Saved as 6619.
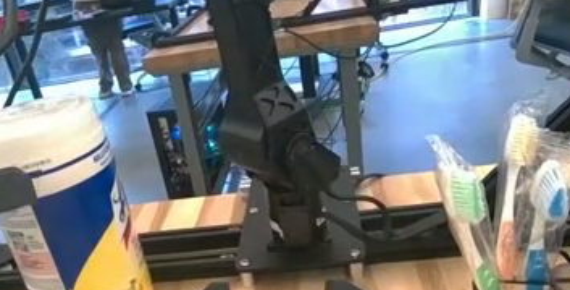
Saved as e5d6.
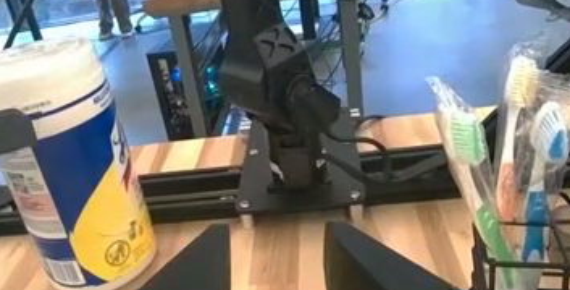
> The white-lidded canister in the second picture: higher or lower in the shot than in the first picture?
Higher.
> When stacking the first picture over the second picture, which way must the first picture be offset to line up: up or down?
Up.
